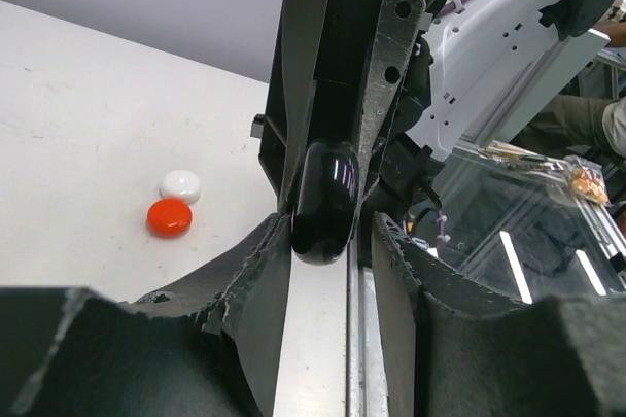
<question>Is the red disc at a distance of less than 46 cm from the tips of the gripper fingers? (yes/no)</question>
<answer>yes</answer>
